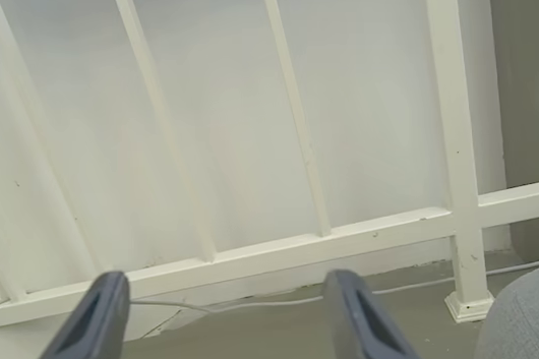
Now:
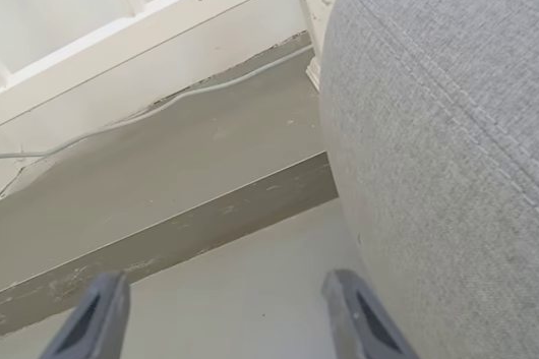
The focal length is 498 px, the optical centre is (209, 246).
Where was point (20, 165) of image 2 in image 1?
[179, 310]
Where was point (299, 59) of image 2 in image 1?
[440, 287]
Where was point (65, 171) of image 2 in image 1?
[221, 327]
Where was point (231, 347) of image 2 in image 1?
out of view
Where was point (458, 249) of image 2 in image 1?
out of view
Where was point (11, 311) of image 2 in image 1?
out of view
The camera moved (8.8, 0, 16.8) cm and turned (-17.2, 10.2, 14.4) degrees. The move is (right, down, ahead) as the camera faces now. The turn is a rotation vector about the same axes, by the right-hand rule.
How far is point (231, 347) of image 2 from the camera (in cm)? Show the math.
Match in image 1: out of view, so can't triangulate
Estimated depth: about 52.9 cm
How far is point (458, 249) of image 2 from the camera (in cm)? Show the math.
Match in image 1: out of view, so can't triangulate
Estimated depth: about 16.6 cm
